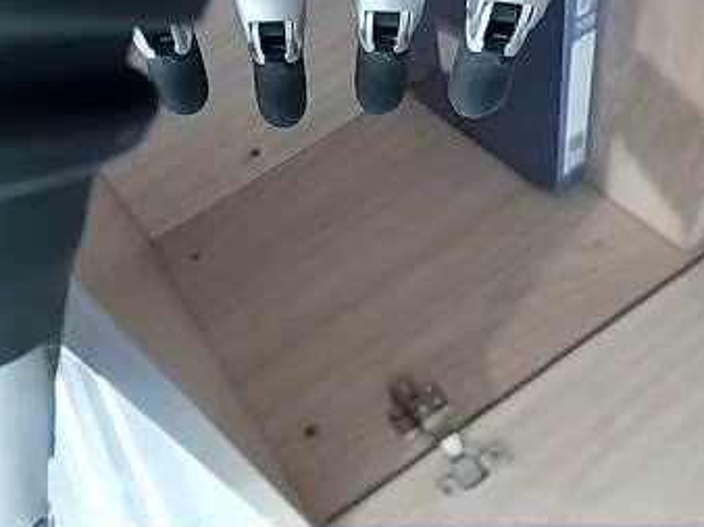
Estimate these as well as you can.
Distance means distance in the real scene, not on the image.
* **straight-line distance point <34, 228> to point <430, 403>:** 18.5 inches
* **more distant: point <675, 284> or point <405, 123>:** Point <405, 123>
* **dist point <405, 123> to point <115, 176>:** 11.2 inches
* **distance from point <550, 313> to point <675, 284>:** 3.8 inches
* **farther from camera (point <34, 228> vs point <430, 403>):** Point <430, 403>
* **depth of point <550, 313>:** 21.6 inches
